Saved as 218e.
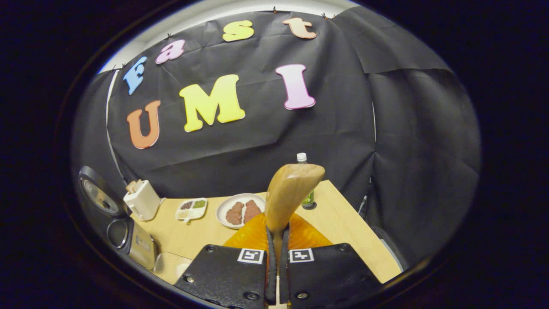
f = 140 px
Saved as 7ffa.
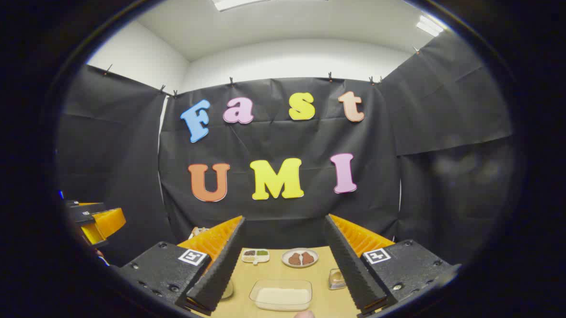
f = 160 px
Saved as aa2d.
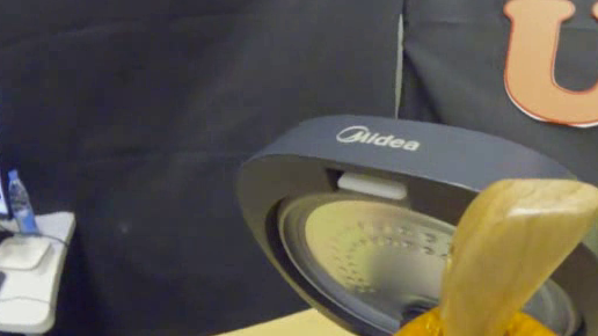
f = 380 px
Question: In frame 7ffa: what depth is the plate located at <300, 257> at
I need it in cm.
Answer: 66.9

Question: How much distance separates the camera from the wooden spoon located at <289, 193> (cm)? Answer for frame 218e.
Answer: 8.4

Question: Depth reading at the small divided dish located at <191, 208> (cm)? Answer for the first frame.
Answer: 49.7

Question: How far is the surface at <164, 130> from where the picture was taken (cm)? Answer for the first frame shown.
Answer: 57.3

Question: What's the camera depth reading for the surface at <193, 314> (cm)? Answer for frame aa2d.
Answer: 112.5

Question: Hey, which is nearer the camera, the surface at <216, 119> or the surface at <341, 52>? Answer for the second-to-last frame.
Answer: surface at <216, 119>

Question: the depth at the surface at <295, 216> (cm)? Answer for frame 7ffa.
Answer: 95.7

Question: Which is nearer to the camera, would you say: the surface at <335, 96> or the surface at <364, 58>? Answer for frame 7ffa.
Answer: surface at <335, 96>

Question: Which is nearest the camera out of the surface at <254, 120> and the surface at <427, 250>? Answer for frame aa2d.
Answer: surface at <427, 250>

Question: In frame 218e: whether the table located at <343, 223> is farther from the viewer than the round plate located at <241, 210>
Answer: no

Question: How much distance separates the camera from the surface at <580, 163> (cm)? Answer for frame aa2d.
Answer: 53.4

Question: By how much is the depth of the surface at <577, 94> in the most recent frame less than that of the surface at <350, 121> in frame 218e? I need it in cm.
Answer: 14.0

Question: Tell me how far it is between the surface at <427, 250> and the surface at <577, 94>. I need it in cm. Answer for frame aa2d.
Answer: 56.9

